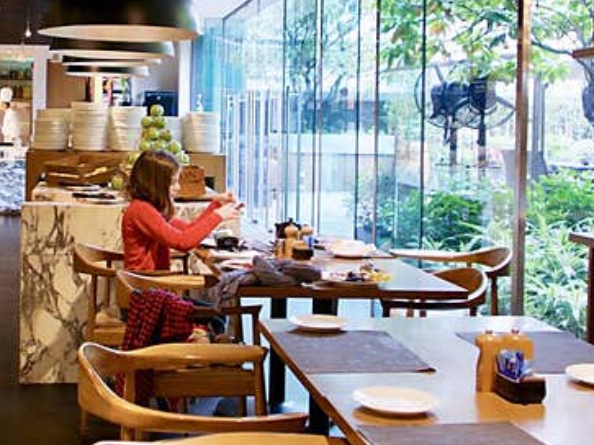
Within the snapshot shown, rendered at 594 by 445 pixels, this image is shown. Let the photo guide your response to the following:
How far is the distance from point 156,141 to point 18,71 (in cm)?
1545

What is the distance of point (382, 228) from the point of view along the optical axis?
31.7ft

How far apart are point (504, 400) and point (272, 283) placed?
1.87 metres

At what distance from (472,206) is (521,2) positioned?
149cm

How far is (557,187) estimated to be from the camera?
21.9 feet

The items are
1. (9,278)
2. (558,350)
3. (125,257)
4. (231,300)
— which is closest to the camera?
(558,350)

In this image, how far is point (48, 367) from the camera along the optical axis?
243 inches

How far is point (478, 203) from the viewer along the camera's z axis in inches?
296

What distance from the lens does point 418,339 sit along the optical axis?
133 inches

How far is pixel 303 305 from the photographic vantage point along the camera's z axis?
791 centimetres

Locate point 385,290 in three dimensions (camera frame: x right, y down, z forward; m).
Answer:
(0.35, 0.28, 4.48)

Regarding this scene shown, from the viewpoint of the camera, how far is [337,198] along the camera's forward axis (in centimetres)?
1143

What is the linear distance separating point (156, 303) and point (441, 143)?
14.6ft

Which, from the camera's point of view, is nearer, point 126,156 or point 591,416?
point 591,416

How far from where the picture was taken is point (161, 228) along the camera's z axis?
5.09 meters

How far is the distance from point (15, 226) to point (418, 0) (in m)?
8.75

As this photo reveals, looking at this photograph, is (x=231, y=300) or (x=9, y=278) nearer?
(x=231, y=300)

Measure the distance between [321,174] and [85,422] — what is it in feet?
23.5

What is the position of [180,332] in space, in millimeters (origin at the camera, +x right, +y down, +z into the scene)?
(-433, 411, 3993)

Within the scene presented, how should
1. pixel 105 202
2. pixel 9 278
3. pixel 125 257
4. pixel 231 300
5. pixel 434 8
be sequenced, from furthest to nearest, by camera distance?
pixel 9 278, pixel 434 8, pixel 105 202, pixel 125 257, pixel 231 300

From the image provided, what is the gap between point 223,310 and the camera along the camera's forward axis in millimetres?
4339

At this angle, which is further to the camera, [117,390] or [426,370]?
[117,390]

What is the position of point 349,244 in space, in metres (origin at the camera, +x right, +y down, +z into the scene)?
(0.26, 0.11, 5.66)
